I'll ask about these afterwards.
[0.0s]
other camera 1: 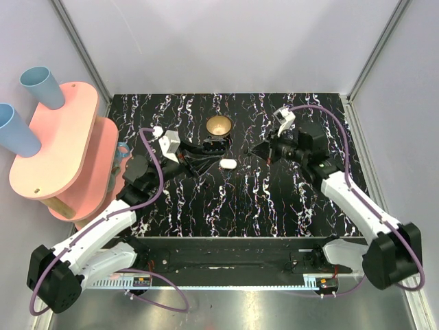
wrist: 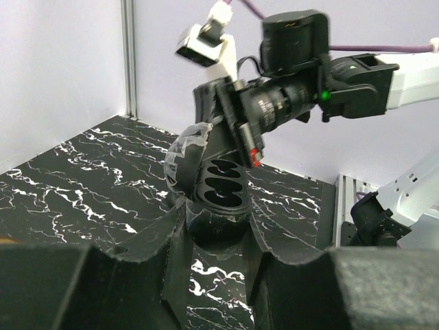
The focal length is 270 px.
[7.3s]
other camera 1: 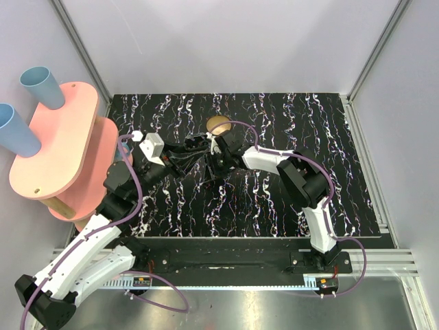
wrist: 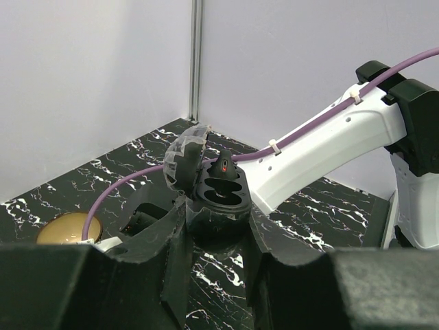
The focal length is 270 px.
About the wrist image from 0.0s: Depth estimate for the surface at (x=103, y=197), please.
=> Estimated at 591 millimetres.
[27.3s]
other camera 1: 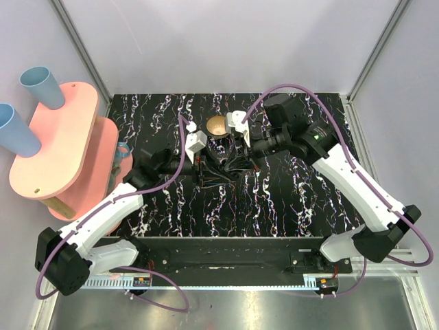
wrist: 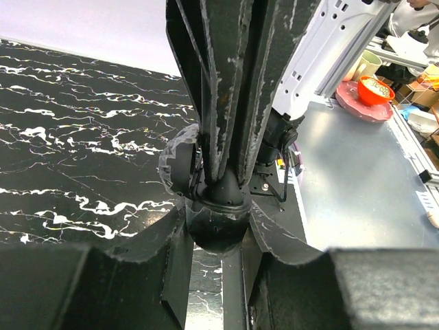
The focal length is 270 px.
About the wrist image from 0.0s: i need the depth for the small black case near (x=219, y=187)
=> Looks like 115 millimetres.
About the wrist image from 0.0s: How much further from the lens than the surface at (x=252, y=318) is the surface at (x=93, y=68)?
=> Depth difference is 680 millimetres.
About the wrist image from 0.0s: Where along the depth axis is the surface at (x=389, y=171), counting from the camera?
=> Depth: 750 millimetres.
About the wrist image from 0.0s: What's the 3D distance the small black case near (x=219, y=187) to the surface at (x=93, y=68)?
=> Best guess: 789 millimetres.
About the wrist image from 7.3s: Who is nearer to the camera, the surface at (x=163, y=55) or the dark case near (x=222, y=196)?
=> The dark case near (x=222, y=196) is in front.
